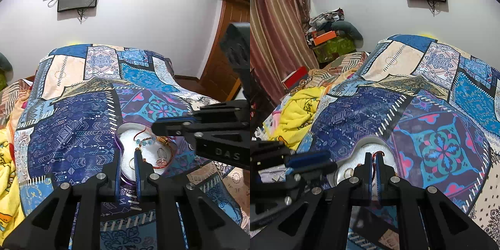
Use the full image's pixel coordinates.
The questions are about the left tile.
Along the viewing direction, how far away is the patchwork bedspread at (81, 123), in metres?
about 0.201 metres
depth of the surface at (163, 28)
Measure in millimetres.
about 1081 millimetres
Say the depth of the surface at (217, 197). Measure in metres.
about 0.134 metres
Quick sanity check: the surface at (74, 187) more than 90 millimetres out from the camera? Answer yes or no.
no
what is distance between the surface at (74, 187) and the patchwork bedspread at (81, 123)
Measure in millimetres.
about 147 millimetres
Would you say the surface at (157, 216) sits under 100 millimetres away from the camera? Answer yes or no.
yes
